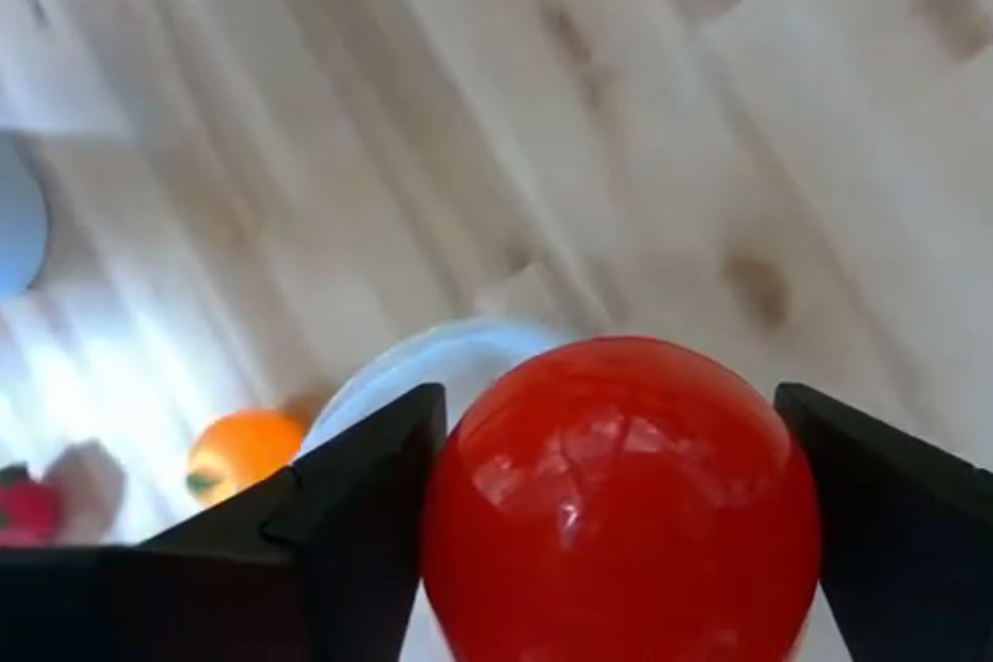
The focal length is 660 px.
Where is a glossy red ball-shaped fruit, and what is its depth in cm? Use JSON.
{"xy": [618, 491], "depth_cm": 7.3}
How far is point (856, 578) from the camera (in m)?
0.083
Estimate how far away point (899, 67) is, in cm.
22.5
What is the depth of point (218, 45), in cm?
30.7
